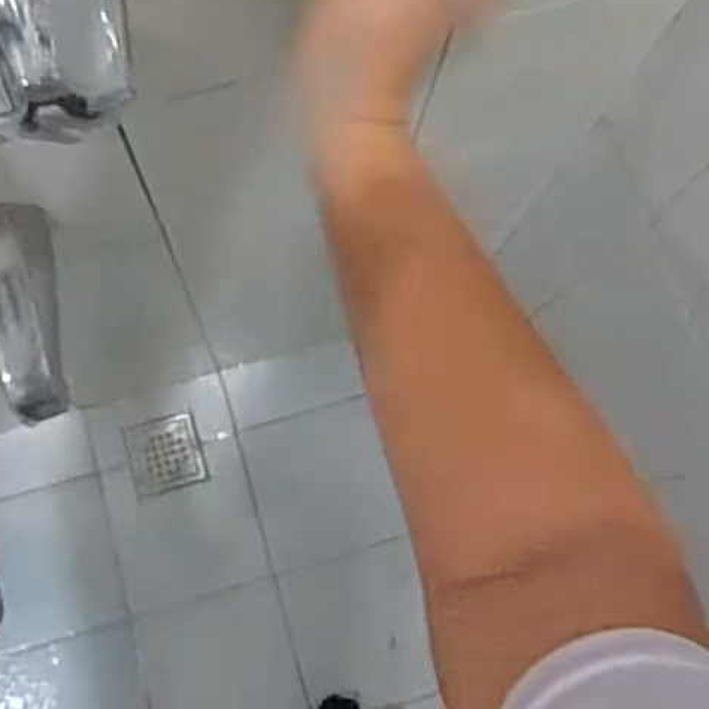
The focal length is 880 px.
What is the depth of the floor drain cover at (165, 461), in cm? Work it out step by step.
Opposite edges: (129, 465), (201, 445)
True span ≈ 10.7 cm
Span in pixels = sqrt((201 - 129)^2 + (465 - 445)^2) = 75 px
Depth = focal length * true span / span in pixels = 880 * 10.7 / 75 = 125.5 cm
